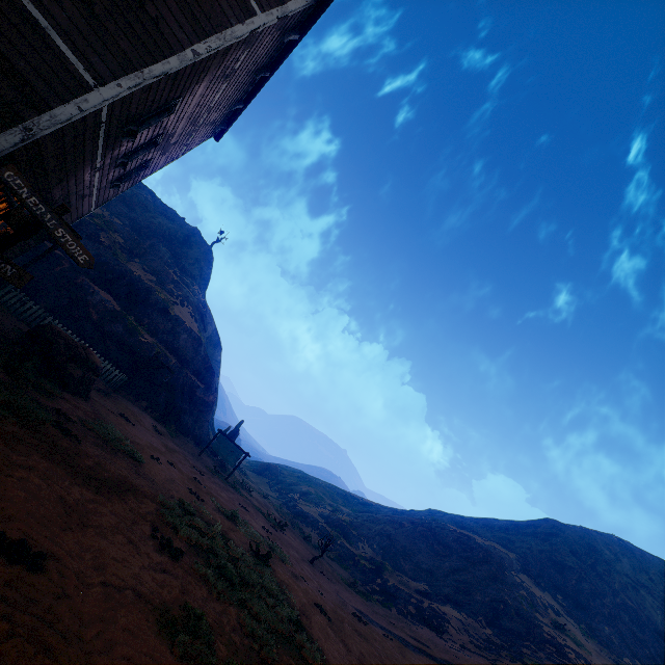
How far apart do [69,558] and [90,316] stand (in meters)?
19.6

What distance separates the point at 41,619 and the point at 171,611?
7.31ft

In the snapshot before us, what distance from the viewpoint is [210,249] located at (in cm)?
5200

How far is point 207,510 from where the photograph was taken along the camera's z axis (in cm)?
1120

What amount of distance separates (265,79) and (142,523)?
12.9 m

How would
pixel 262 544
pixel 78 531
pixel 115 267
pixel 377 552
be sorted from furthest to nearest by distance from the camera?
pixel 377 552 → pixel 115 267 → pixel 262 544 → pixel 78 531

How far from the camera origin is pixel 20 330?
45.1 ft

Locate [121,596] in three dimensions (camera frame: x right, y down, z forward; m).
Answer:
(-2.82, 3.53, 4.43)

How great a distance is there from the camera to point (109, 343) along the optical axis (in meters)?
20.2

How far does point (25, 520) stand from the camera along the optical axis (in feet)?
14.1

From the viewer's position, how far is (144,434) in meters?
14.9

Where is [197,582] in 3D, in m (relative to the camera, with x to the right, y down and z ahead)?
(-2.60, 4.84, 6.43)

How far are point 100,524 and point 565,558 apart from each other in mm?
50479

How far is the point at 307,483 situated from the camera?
55594 millimetres

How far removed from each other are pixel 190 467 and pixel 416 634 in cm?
1564

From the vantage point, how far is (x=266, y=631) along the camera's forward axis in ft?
22.4

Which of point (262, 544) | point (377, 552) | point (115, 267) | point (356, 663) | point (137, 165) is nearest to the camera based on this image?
point (356, 663)

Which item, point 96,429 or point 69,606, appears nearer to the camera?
point 69,606

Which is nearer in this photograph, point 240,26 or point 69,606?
point 69,606

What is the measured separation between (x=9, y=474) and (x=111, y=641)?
279 centimetres

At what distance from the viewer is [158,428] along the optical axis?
18812mm

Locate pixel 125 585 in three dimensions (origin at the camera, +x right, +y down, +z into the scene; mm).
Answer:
(-2935, 3582, 4707)

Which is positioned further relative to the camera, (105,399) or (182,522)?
(105,399)
